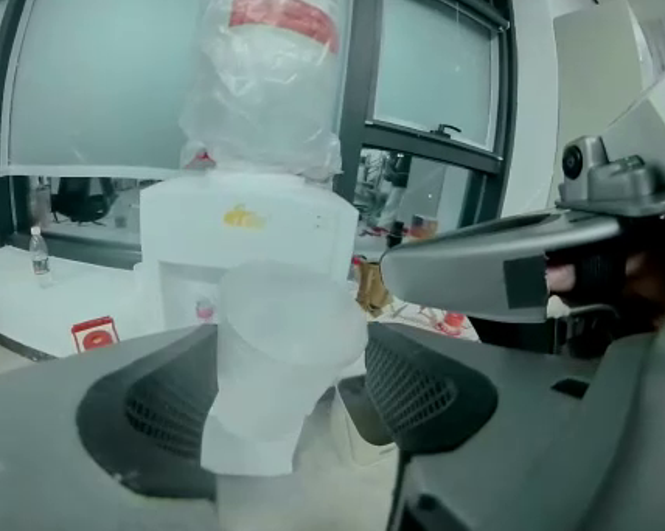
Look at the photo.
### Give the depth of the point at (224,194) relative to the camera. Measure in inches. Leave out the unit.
10.0

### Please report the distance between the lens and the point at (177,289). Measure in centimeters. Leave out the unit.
29.7

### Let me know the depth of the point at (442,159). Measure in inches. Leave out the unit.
38.1

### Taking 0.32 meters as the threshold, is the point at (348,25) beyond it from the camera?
Yep

